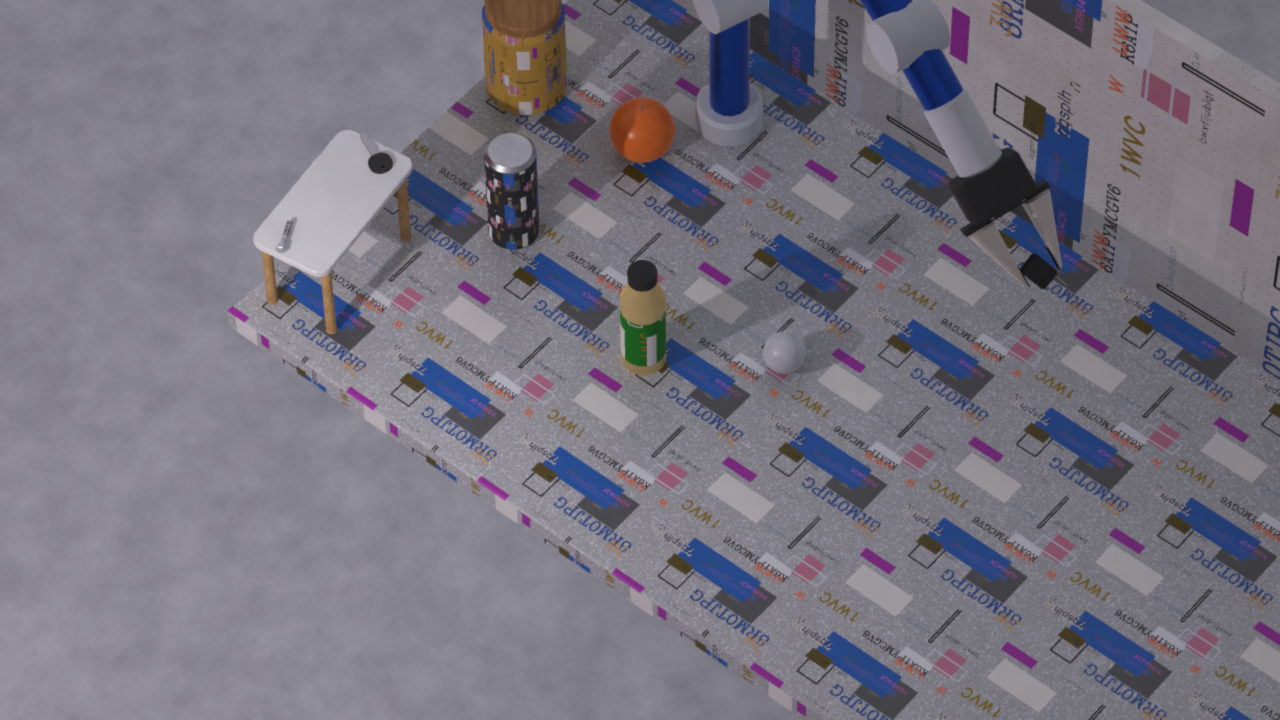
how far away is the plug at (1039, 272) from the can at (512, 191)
Around 64 centimetres, point to point.
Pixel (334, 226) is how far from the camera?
The camera is 522 centimetres from pixel (334, 226).
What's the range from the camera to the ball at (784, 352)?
Roughly 521 centimetres from the viewpoint.
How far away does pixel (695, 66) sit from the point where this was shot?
Maybe 549 centimetres.
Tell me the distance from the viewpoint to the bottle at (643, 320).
The depth is 517 centimetres.
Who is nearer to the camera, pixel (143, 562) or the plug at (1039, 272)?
The plug at (1039, 272) is closer to the camera.
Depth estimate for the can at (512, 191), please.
526 centimetres from the camera.
